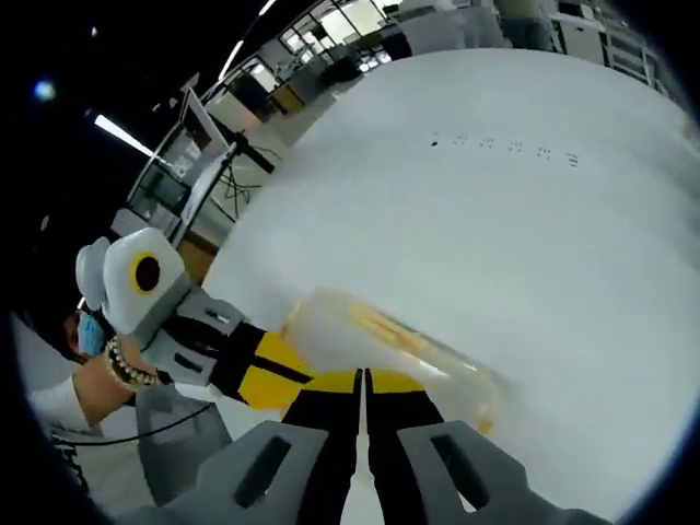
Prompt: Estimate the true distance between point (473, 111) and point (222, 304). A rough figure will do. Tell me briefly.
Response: Straight-line distance, point (473, 111) to point (222, 304): 459 mm.

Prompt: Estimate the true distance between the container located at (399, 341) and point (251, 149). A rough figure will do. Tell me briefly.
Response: Straight-line distance, the container located at (399, 341) to point (251, 149): 821 mm.

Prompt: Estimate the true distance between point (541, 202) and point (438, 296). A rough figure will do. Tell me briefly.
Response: Straight-line distance, point (541, 202) to point (438, 296): 161 mm.

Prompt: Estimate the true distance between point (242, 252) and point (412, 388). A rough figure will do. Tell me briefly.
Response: Straight-line distance, point (242, 252) to point (412, 388): 509 mm.

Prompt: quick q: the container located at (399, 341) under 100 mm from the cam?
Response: No

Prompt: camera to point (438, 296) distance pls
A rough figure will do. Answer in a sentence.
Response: In this image, the depth of point (438, 296) is roughly 216 mm.

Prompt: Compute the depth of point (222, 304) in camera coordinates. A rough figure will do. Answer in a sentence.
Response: Looking through the camera, point (222, 304) is about 156 mm away.

